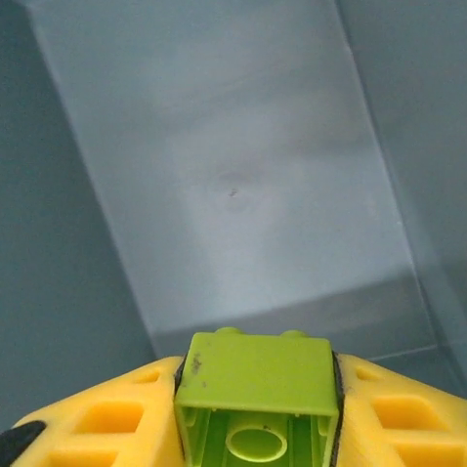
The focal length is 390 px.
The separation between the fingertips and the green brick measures 2.1cm.
